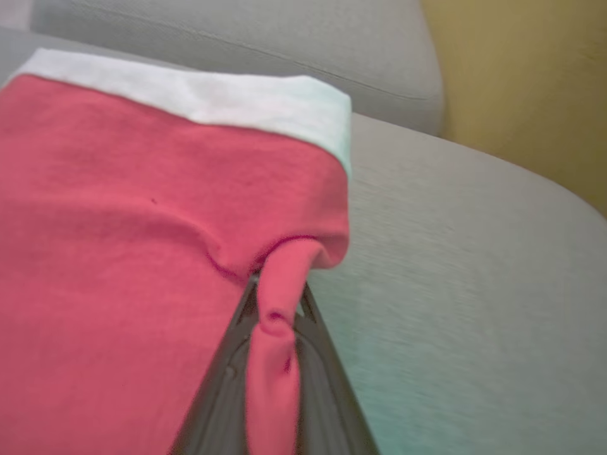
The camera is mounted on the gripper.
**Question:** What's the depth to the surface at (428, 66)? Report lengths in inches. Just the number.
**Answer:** 18.6

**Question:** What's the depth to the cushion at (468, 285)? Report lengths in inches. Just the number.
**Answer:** 7.3

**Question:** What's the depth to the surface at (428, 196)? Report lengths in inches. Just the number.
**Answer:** 9.1

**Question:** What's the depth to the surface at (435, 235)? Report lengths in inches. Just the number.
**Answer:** 8.1

